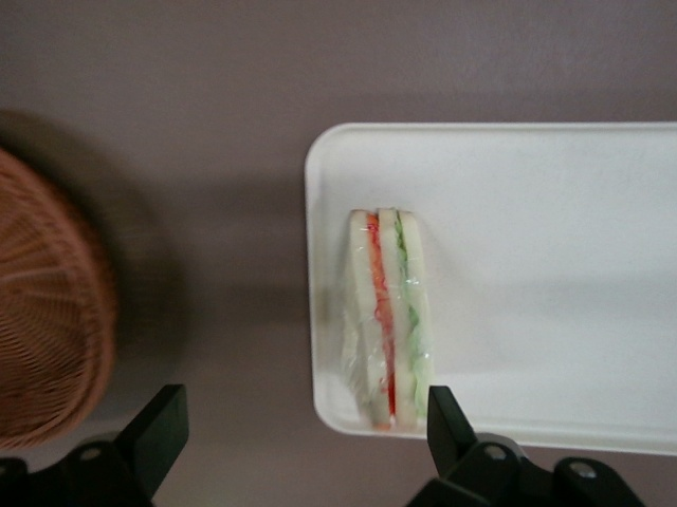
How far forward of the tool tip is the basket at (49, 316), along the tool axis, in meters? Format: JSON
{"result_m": 0.194}
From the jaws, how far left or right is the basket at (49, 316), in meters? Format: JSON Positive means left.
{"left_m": 0.244}
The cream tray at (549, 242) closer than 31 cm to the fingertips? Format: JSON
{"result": true}
